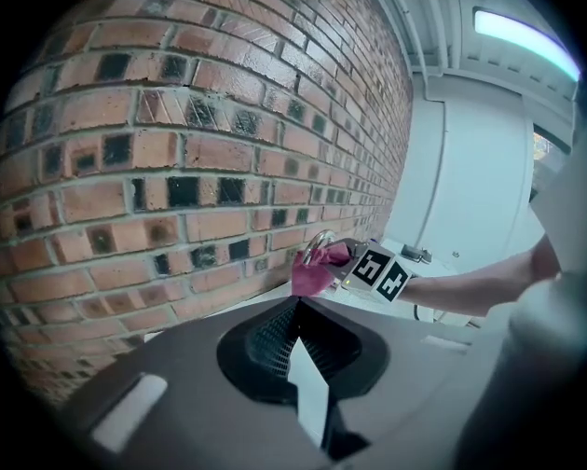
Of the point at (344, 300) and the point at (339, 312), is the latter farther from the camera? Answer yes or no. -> no
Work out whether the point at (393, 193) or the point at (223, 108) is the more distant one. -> the point at (393, 193)
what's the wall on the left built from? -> it seems to be made of reddish bricks with some darker ones mixed in.
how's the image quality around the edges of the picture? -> the corners are dark and the edges look blurry and warped, like a fisheye lens.
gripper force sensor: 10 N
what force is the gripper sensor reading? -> 10 N
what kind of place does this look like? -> it looks like an indoor room with white walls and pipes running along them.
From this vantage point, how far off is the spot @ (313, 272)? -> 12.4in
